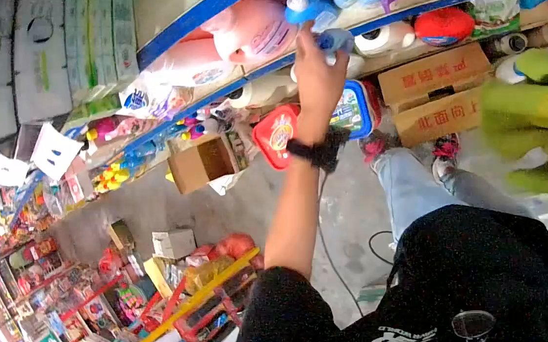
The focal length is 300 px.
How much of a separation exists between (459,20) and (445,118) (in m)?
0.338

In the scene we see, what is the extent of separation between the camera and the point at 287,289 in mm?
390

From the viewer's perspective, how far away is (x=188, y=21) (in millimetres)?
418

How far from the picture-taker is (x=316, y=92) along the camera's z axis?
0.396 meters

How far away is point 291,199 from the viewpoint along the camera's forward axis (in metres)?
0.419

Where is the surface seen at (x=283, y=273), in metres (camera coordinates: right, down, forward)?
(0.008, 0.140, 0.396)

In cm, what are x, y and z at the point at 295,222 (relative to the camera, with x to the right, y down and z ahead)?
(2.9, 7.2, 41.9)

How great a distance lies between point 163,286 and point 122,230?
2.672 feet

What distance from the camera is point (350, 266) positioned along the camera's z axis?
1496mm

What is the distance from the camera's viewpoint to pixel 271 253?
1.407 ft

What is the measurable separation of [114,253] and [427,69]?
8.517 ft

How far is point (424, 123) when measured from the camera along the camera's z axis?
918mm

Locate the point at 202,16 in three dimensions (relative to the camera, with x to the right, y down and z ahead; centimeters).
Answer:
(-12.3, -23.1, 41.3)

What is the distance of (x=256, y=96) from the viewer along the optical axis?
1082mm

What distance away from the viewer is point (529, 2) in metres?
0.645
